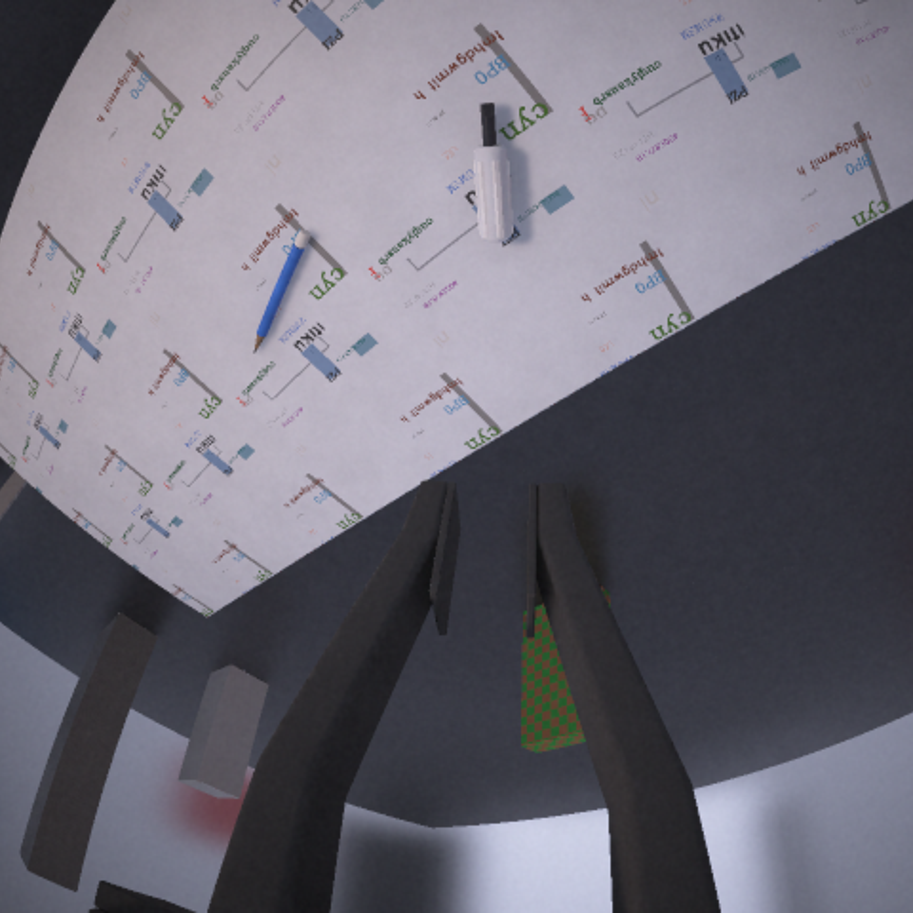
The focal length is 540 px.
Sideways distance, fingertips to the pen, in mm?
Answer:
204 to the left
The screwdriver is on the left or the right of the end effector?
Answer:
left
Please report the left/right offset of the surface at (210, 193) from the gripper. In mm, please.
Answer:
260 to the left
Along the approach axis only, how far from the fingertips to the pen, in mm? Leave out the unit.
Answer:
298
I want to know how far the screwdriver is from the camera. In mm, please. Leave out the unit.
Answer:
344
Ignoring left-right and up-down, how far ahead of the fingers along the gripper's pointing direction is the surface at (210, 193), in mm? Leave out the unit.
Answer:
305
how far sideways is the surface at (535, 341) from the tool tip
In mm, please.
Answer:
10 to the right
